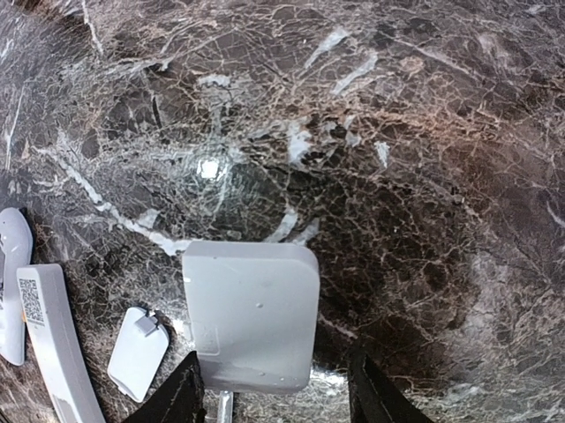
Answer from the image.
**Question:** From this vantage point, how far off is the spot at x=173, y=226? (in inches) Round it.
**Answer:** Its depth is about 5 in.

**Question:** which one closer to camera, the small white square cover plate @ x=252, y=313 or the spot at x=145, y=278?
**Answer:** That's the small white square cover plate @ x=252, y=313.

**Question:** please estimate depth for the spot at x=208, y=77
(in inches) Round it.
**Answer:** Approximately 5 in.

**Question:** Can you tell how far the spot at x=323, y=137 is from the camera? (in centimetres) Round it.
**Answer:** About 11 cm.

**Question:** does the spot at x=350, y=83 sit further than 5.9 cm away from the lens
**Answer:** yes

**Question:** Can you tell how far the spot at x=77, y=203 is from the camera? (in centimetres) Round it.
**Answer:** It's about 15 cm away.

